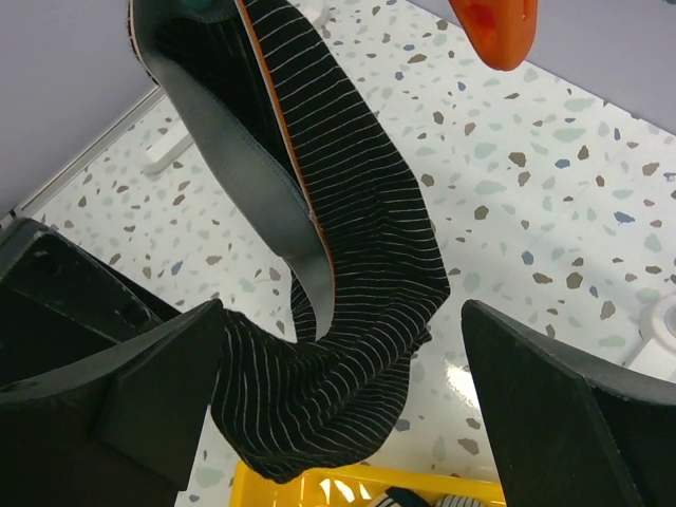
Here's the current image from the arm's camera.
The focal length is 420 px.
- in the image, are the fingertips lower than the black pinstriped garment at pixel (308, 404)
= no
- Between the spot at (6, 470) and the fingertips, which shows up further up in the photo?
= the fingertips
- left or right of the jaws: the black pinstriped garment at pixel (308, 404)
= left
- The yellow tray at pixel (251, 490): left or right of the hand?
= left
